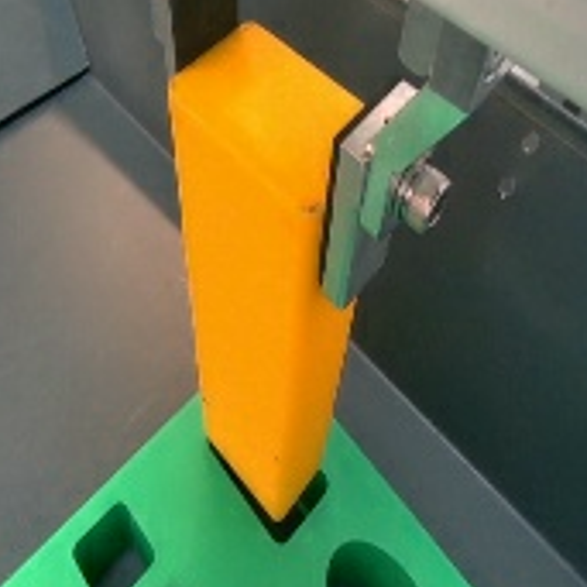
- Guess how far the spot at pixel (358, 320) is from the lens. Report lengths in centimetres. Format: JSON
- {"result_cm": 34.9}
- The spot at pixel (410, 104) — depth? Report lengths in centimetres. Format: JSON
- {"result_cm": 11.0}
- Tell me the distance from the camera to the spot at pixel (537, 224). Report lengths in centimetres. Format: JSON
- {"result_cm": 27.1}
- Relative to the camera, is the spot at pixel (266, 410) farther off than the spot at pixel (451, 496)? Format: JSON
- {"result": false}
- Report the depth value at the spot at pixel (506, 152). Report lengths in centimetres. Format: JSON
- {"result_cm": 27.0}
